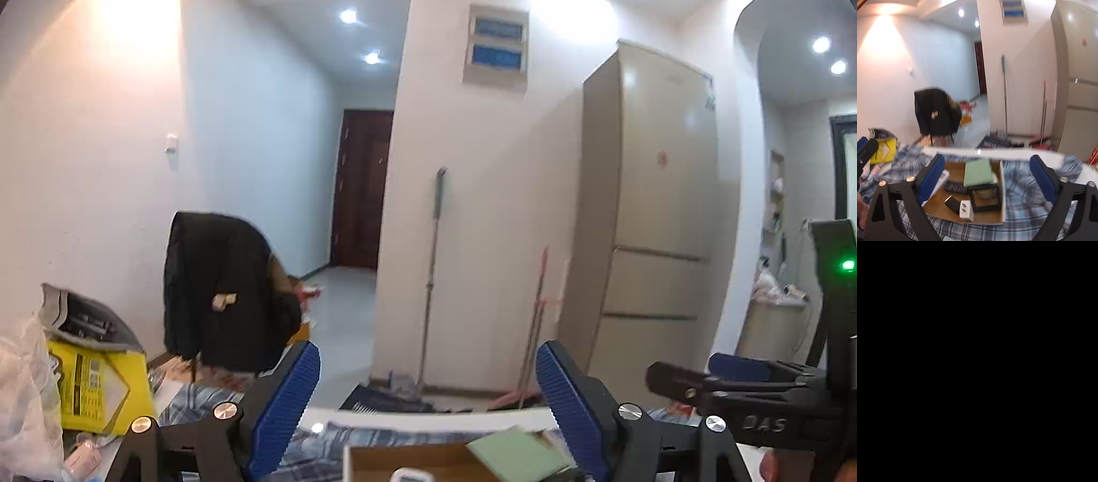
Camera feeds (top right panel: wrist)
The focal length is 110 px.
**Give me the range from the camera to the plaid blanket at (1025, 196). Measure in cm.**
about 22.3 centimeters

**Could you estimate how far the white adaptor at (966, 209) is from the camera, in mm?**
about 185 millimeters

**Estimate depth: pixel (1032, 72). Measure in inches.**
about 46.5 inches

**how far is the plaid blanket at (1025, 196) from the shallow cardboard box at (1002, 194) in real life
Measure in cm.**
about 6.9 centimeters

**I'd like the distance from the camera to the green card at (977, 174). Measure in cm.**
about 26.2 centimeters

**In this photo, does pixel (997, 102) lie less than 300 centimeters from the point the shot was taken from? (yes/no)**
yes

